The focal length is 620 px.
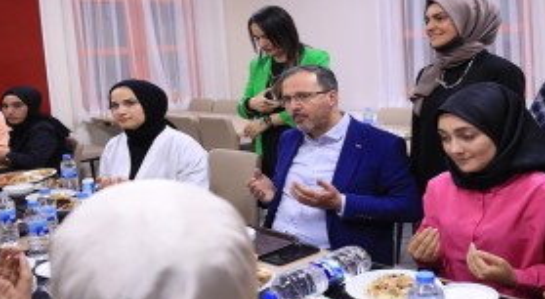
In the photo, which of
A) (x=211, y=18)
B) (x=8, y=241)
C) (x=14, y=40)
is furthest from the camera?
(x=211, y=18)

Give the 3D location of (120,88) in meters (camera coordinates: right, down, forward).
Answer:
(-0.80, -0.32, 3.26)

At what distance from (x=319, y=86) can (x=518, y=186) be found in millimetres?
918

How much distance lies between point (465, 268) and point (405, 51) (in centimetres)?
472

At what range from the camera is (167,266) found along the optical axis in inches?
27.5

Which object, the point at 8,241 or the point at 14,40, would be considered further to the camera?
the point at 14,40

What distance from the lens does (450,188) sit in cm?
200

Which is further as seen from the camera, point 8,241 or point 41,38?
point 41,38

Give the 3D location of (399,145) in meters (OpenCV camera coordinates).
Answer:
(0.50, -0.02, 2.46)

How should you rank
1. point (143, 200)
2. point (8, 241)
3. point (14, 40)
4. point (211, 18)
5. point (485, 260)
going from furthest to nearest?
point (211, 18)
point (14, 40)
point (8, 241)
point (485, 260)
point (143, 200)

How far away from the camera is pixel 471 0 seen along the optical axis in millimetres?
2749

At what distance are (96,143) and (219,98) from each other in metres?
1.63

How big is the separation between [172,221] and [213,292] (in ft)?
0.30

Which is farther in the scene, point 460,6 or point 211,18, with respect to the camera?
point 211,18

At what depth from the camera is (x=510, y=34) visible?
18.3 feet

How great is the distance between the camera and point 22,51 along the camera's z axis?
21.0 feet

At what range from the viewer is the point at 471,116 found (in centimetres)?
184

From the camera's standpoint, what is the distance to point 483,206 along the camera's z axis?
1.91 meters

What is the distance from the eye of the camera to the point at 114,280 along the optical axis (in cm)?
71

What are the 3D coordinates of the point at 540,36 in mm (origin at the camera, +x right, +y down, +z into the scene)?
(2315, -988, 5364)

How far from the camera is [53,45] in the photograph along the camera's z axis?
6.67 m

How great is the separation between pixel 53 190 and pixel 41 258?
3.64 feet

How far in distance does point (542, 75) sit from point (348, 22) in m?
2.23
